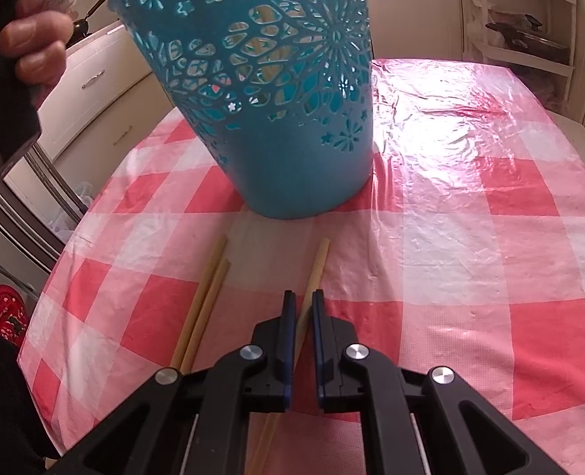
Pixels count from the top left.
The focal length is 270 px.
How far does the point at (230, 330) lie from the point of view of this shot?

13.3 centimetres

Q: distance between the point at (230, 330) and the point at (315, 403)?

5.8 centimetres

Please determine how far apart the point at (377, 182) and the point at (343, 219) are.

3.6 centimetres

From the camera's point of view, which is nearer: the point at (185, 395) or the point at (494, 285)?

the point at (185, 395)

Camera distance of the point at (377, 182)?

16.7 centimetres

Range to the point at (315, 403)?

10.0 centimetres

